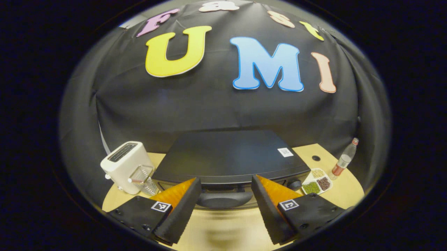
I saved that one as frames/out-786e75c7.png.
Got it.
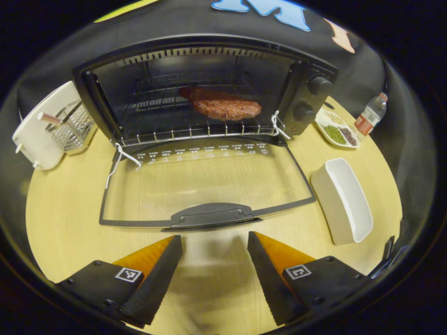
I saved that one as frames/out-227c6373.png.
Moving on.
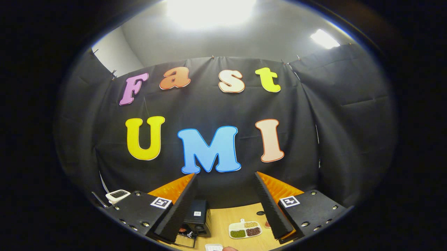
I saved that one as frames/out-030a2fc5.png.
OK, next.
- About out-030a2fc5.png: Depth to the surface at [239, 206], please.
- Around 564 mm.
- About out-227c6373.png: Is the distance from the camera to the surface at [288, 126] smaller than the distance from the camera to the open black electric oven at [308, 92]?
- No.
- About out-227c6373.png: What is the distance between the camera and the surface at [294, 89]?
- Depth: 161 mm.
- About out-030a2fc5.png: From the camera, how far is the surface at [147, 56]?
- It's about 1176 mm away.
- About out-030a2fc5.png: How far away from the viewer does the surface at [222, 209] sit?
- It's 543 mm away.
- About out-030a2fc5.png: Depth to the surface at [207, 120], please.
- Approximately 640 mm.
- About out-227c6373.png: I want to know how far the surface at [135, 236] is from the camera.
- 151 mm.
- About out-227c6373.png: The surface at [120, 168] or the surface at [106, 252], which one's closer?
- Looks like the surface at [106, 252].
